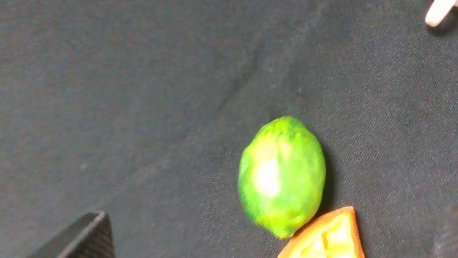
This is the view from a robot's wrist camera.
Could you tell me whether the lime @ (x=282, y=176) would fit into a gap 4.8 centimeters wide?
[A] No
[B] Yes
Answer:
A
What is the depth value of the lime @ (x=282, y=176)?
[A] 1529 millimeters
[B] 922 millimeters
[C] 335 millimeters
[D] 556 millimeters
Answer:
C
